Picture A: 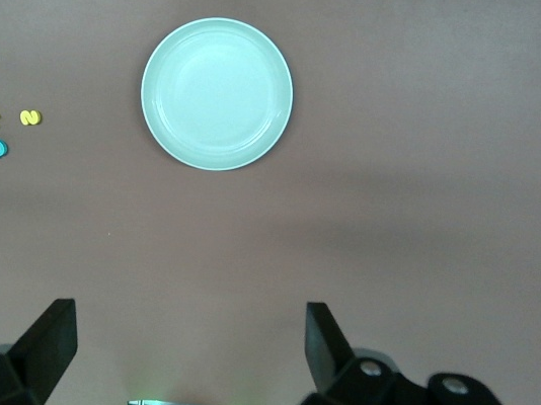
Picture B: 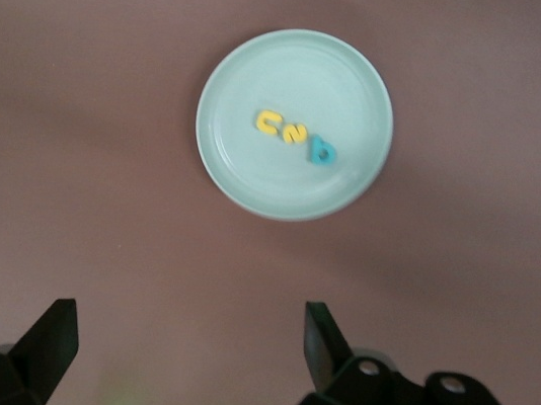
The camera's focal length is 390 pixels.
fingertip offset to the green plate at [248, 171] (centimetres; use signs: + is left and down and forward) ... (-5, -2, 28)
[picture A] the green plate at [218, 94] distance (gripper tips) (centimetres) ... 40
